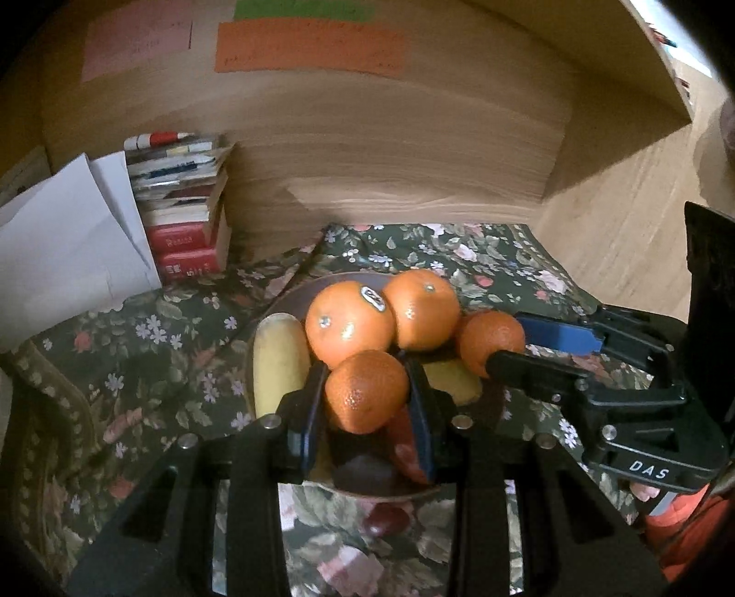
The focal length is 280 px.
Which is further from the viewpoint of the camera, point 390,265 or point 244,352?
point 390,265

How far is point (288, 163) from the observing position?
293 mm

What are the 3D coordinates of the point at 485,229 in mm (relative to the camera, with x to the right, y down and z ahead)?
(189, -107, 417)

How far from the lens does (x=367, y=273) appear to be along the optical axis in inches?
10.37

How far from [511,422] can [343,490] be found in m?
0.142

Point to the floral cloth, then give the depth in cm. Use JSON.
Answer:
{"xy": [151, 340], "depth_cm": 18.1}

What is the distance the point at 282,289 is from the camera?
0.257 meters

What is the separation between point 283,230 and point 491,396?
12.01 inches

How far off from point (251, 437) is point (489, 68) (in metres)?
0.428

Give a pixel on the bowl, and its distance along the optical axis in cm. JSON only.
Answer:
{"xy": [370, 464], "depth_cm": 15.4}

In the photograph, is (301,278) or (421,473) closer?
(421,473)

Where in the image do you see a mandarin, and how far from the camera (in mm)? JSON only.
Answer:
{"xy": [367, 391], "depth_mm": 94}

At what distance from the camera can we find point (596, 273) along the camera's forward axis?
343 millimetres

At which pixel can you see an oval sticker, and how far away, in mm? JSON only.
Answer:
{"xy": [373, 297], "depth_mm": 179}

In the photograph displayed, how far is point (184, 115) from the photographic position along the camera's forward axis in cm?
20.7

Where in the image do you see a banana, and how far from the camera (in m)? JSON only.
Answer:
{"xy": [280, 362], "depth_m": 0.154}

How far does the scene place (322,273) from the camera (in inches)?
11.93

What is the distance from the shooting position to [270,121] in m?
0.251

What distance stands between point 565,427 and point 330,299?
228 mm

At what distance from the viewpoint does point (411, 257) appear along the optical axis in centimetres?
34.8

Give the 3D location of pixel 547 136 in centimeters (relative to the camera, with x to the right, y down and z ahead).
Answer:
(29.7, -26.5, 34.0)

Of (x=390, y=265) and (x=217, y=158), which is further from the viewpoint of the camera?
(x=390, y=265)
